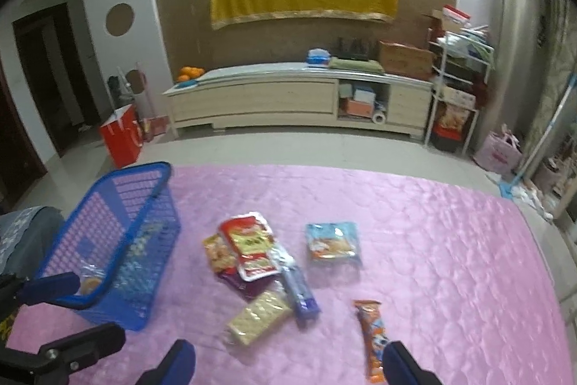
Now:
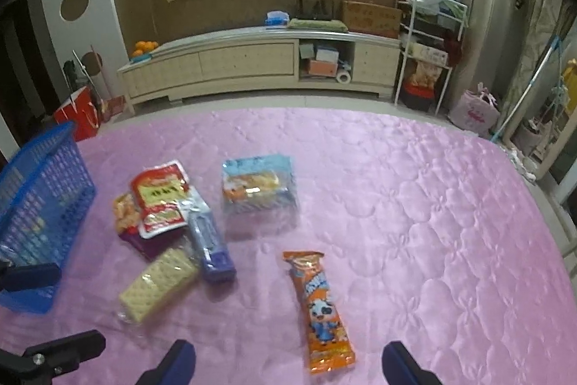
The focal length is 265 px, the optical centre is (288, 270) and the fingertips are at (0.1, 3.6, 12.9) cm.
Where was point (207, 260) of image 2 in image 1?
[302, 304]
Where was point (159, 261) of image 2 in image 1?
[259, 300]
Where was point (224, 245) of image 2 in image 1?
[310, 292]
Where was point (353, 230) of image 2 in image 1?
[399, 285]
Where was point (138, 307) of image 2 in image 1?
[246, 334]
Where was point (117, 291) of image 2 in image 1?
[218, 319]
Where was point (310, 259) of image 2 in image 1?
[372, 306]
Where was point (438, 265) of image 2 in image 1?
[457, 312]
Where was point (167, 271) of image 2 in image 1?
[268, 309]
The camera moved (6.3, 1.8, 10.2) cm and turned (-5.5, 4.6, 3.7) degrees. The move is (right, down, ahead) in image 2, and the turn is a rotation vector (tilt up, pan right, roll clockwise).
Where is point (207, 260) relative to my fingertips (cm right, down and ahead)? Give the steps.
Match in image 1: (302, 304)
Lens distortion: small
Corrected for the turn = (302, 304) rotated by (5.5, -4.6, -3.7) degrees = (282, 278)
Parallax in x = 282 − 207 = 75 px
Pixels from centre = 282 − 288 = -6 px
Depth = (focal length × move right − pixels from centre × move ahead) / parallax = (265 × 6.3 − (-6) × 10.2) / 75 = (1669.5 − (-61.2)) / 75 = 1730.7 / 75 = 23.1 cm
Right of the camera = (x − centre x) × depth / focal length = (207 − 288) × 23.1 / 265 = -7.1 cm
Down from the camera = (y − centre y) × depth / focal length = (260 − 270) × 23.1 / 265 = -0.9 cm
Offset = (right, down, depth) − fingertips = (-7.1, -0.9, 23.1) − (0.1, 3.6, 12.9) = (-7.2, -4.5, 10.2) cm
Is that point where the fingertips would close? no
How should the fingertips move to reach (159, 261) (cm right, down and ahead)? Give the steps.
Match in image 1: (259, 300)
Lens distortion: too large to triangulate
Estimated depth ≈ 23.6 cm
Right of the camera ≈ -12.6 cm
Down from the camera ≈ -0.9 cm
Offset = (right, down, depth) − fingertips = (-12.6, -0.9, 23.6) − (0.1, 3.6, 12.9) = (-12.7, -4.5, 10.7) cm
Is that point where the fingertips would close? no
